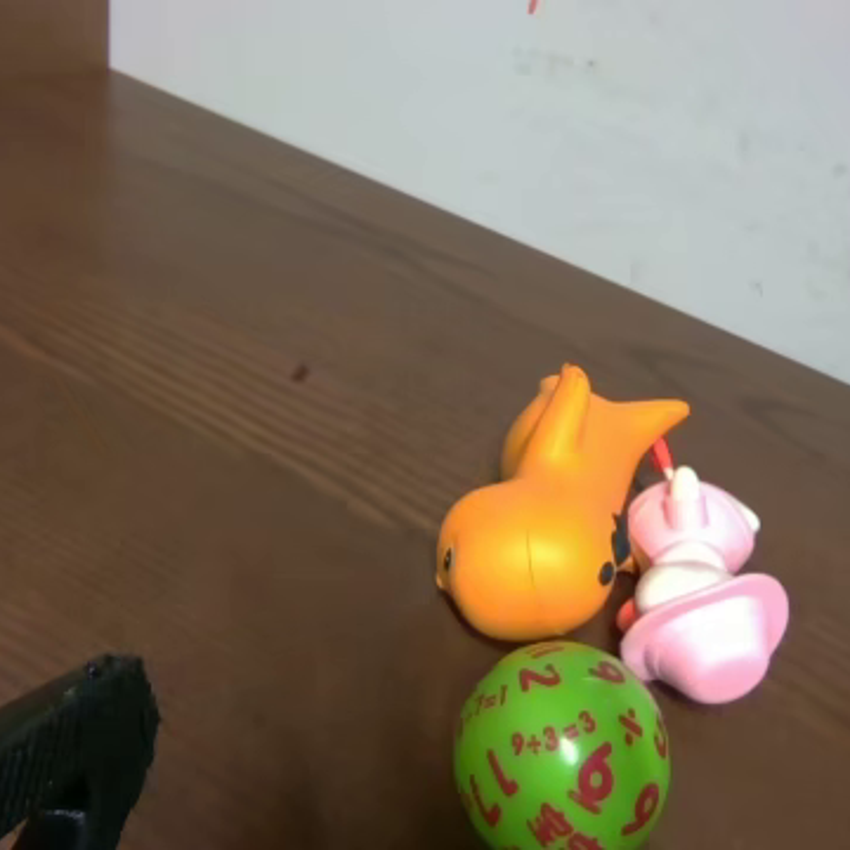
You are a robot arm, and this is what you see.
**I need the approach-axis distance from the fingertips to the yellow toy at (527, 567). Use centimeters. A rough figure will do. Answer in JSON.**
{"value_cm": 15}

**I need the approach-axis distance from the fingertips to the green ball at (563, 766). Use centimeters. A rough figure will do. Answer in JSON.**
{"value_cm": 8}

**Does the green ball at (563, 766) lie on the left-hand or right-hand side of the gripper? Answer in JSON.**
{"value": "right"}

